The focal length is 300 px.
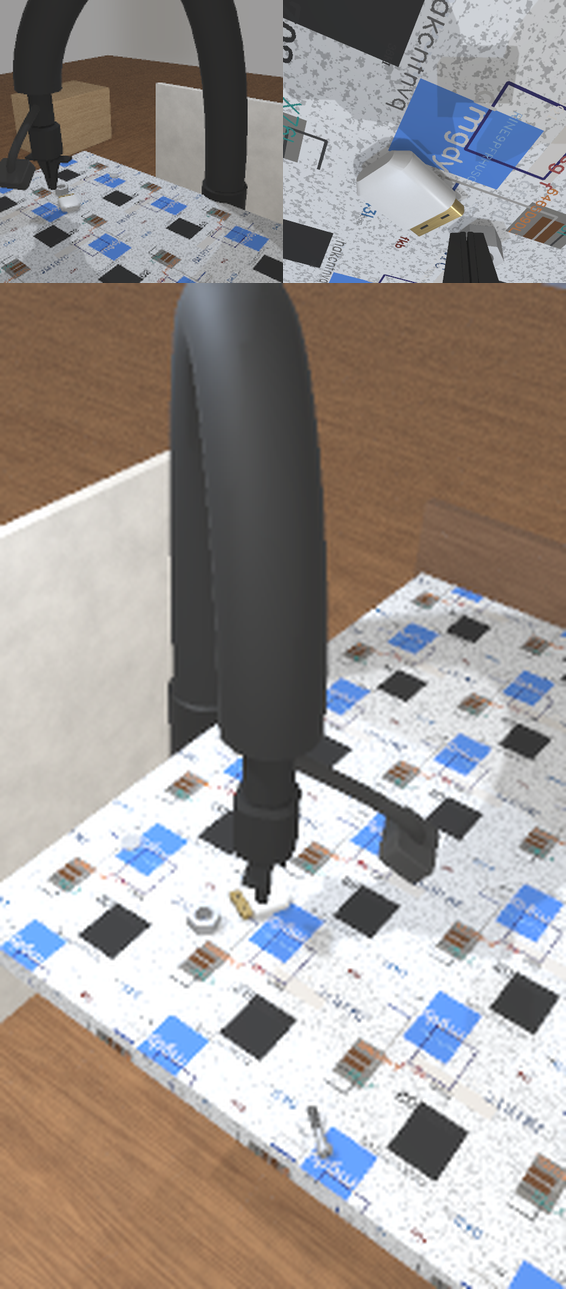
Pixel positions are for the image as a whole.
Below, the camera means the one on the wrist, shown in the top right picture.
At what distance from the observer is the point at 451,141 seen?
14.1cm

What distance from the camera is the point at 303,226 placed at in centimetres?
18.6

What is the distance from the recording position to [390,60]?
120mm

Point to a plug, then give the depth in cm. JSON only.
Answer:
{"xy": [408, 193], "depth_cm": 14.4}

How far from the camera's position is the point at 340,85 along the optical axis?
0.128 meters

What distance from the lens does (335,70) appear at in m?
0.124

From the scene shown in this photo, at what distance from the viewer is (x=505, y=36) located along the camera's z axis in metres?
0.111

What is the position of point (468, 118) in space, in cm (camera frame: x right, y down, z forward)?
(1.9, -1.0, 13.3)

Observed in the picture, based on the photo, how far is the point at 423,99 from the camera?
0.129 meters

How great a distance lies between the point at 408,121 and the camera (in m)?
0.136

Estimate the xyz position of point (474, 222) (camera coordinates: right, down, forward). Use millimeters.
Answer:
(29, 47, 174)
